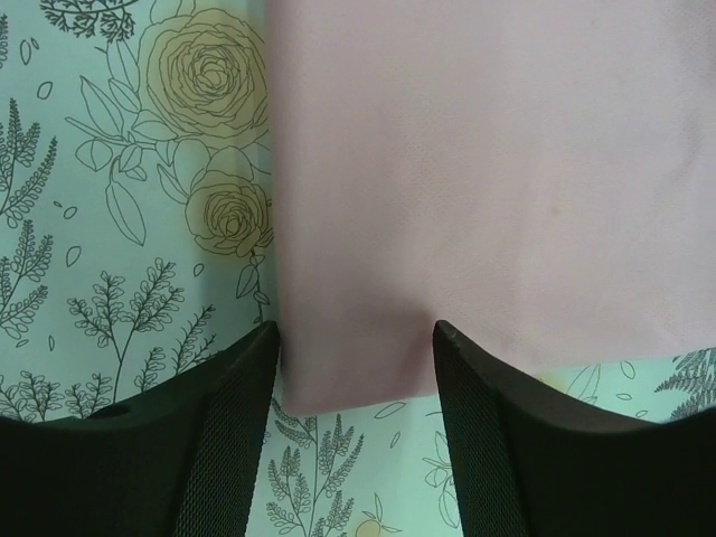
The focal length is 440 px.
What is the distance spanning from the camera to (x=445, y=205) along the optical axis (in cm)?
14.9

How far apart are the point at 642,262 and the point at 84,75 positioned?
19.9 centimetres

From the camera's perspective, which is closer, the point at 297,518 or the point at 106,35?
the point at 106,35

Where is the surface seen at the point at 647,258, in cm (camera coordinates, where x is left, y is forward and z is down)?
(-11.1, 16.7, -0.6)

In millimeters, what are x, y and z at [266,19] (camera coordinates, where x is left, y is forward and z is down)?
(28, 132, -77)

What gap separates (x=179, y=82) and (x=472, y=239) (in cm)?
10.6

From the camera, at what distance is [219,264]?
0.473 ft

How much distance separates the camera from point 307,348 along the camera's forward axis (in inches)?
5.90

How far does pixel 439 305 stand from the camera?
0.512ft

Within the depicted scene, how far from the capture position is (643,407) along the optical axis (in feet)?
0.662

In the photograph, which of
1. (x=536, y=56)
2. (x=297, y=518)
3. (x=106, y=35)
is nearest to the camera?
(x=106, y=35)

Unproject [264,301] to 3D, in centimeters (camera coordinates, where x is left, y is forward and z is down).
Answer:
(3.2, 15.0, 1.0)

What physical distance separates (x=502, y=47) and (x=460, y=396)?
0.113 meters

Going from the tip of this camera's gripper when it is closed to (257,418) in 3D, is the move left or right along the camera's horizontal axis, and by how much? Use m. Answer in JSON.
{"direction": "left", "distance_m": 0.026}

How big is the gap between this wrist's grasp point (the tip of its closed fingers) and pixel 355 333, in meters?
0.004

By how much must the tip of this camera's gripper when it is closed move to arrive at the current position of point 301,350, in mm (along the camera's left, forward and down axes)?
(18, 0, 7)

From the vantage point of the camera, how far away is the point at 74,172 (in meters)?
0.129

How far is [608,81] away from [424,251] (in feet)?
0.290

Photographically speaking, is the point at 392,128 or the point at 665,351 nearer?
the point at 392,128

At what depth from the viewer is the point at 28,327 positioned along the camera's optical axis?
0.135 meters

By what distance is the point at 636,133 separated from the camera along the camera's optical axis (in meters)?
0.157

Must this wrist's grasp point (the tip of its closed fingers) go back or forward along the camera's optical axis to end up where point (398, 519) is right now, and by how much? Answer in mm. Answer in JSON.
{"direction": "forward", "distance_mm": 34}

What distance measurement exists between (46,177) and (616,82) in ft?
0.619

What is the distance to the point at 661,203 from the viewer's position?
0.163 m

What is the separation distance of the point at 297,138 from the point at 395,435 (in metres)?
0.118

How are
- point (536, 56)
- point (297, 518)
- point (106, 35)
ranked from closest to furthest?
point (106, 35) < point (536, 56) < point (297, 518)
